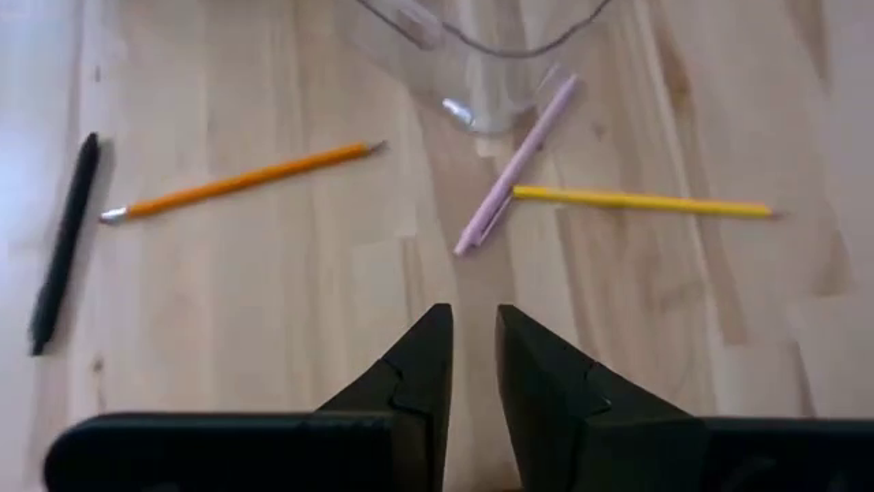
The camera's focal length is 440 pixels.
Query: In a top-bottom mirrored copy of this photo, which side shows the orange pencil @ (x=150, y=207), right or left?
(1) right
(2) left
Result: 2
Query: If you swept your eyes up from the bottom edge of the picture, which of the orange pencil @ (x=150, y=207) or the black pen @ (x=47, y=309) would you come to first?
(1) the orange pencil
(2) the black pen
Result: 2
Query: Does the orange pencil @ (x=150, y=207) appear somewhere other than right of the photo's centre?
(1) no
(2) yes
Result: 2
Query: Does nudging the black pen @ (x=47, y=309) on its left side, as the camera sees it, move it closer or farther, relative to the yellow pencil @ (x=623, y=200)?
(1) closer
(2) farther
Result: 1
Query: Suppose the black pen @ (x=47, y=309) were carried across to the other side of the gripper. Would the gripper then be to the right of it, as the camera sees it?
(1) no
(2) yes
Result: 1
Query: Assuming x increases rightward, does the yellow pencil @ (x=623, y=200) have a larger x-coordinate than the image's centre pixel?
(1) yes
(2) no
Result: 1
